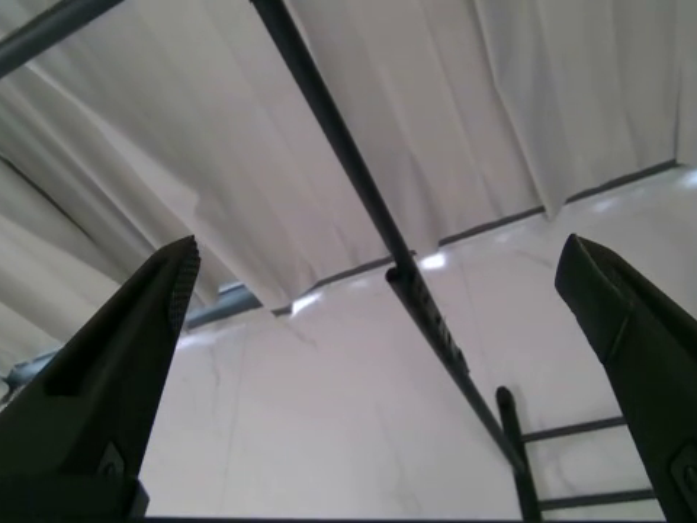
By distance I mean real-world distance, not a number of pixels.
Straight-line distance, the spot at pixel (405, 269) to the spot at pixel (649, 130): 3.7 ft.
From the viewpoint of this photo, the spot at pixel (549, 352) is 3.9 ft away.
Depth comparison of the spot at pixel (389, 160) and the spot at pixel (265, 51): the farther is the spot at pixel (389, 160).
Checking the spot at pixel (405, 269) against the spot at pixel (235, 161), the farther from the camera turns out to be the spot at pixel (235, 161).
